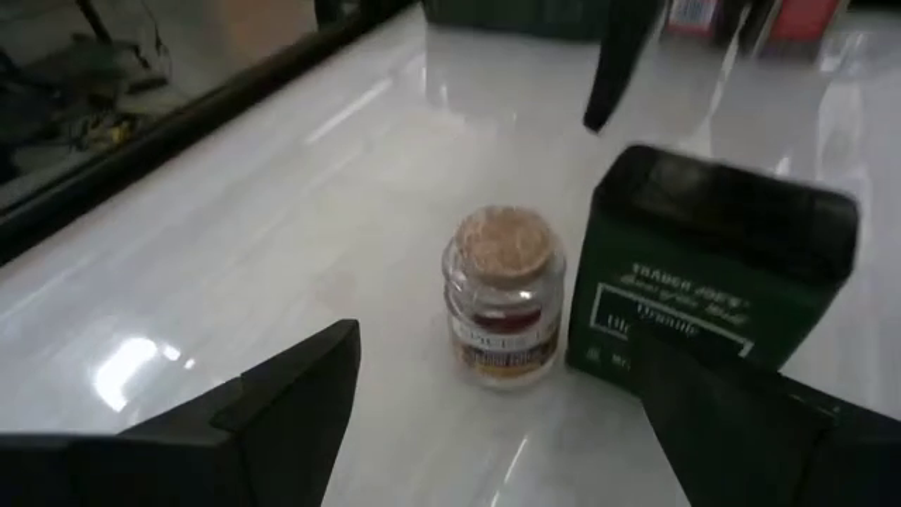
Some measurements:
**For alignment with the dark green spice tin @ <711, 268>, would you move the gripper left or right?**
right

**Where is the cork-topped jar @ <503, 295> left-right relative to the gripper fingers, and how far (centimetres)?**
right 0.4 centimeters

**What's the forward offset of the cork-topped jar @ <503, 295> from the fingertips along the tool axis (centimetres)?**
about 2.5 centimeters

